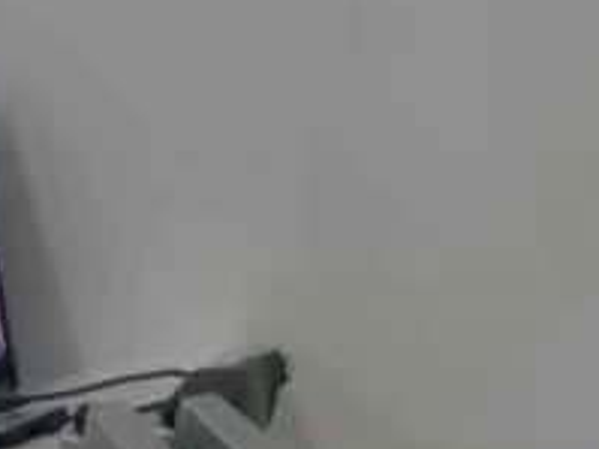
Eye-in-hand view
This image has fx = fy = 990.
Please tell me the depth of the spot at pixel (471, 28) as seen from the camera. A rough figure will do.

~28 inches

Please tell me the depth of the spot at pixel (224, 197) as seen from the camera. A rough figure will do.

~31 inches

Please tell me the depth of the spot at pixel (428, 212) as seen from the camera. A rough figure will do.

~29 inches

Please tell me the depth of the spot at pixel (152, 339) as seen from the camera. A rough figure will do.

~33 inches

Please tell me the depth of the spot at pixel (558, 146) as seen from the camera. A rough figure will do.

~27 inches

